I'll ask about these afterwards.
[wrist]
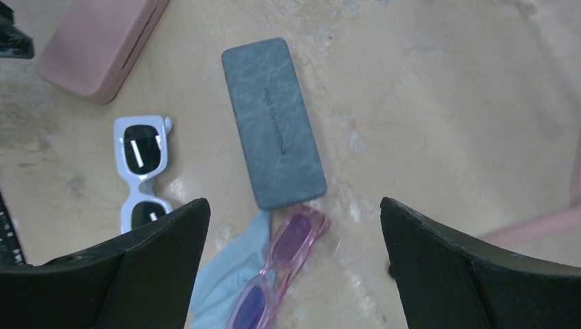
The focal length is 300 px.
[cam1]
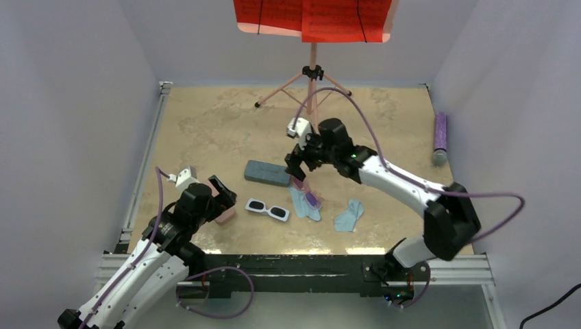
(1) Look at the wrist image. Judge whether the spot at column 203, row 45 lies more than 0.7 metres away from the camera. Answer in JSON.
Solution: {"result": false}
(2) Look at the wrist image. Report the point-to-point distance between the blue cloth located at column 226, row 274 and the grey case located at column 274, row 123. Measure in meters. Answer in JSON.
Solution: {"result_m": 0.150}
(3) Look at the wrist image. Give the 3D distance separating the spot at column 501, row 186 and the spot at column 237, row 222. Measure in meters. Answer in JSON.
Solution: {"result_m": 0.271}
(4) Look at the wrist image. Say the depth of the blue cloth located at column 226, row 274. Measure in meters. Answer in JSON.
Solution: {"result_m": 0.284}
